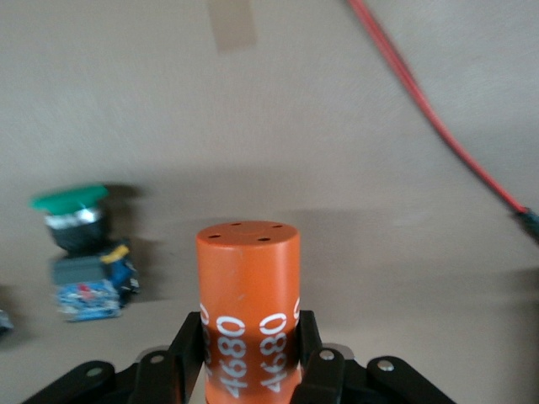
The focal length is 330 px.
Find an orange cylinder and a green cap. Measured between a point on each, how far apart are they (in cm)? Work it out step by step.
Orange cylinder: pixel (248, 258), depth ≈ 12.2 cm
Green cap: pixel (68, 201), depth ≈ 18.1 cm
Difference in the image plane ≈ 10.7 cm
Depth difference = 18.1 - 12.2 = 5.9 cm
Straight-line distance = sqrt(difference in the image plane^2 + depth difference^2) = sqrt(10.7^2 + 5.9^2) = 12.2 cm
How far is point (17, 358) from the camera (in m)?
0.23
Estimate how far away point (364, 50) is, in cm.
17.8
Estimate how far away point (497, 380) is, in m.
0.22
